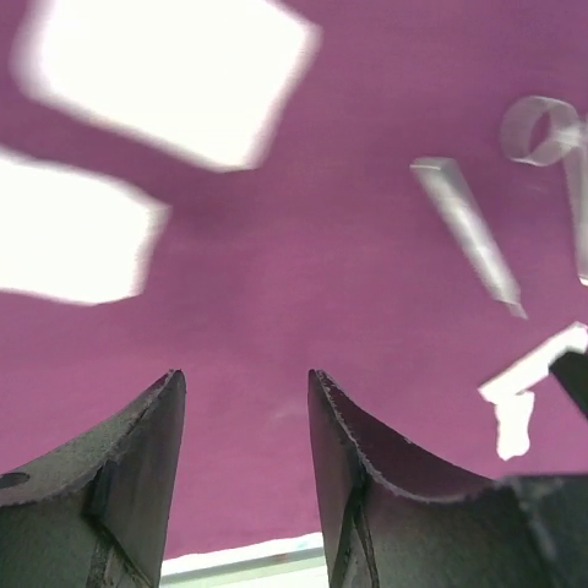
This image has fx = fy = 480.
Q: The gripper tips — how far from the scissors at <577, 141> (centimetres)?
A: 17.2
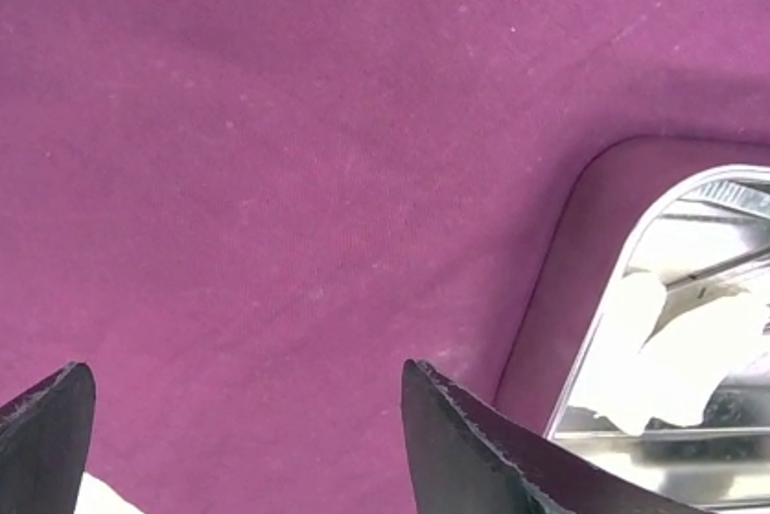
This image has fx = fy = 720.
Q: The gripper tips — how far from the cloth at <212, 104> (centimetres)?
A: 10.5
